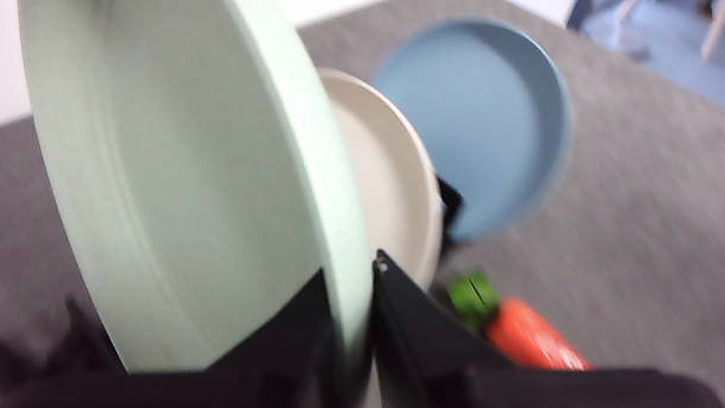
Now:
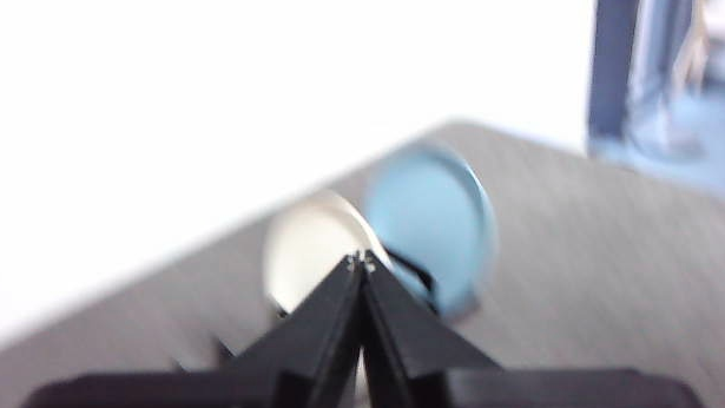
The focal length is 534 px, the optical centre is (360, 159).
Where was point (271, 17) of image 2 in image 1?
out of view
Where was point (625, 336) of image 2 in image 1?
[680, 300]
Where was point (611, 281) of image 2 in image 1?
[657, 222]
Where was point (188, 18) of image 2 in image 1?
out of view
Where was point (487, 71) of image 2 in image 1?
out of view
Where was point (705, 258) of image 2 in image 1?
out of view
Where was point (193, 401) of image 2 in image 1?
on the gripper
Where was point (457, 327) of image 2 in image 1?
[474, 264]
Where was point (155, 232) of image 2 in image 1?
hidden
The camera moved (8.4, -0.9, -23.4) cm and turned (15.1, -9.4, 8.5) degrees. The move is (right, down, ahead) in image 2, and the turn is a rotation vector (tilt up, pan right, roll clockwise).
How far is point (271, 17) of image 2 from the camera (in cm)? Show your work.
In image 1: out of view, so can't triangulate
Estimated depth ≈ 85.2 cm
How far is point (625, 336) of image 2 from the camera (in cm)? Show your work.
In image 1: (680, 300)
Lens distortion: small
Corrected for the turn = (680, 300) rotated by (-15.1, 9.4, -8.5) degrees = (895, 426)
Disparity in x = 895 - 625 = 270 px
Pixels from centre = 895 - 360 = 535 px
Depth = (focal length * move right - pixels from centre * move ahead) / disparity = (534 * 8.4 - 535 * (-23.4)) / 270 = (4485.6 - (-12519)) / 270 = 17004.6 / 270 = 63.0 cm
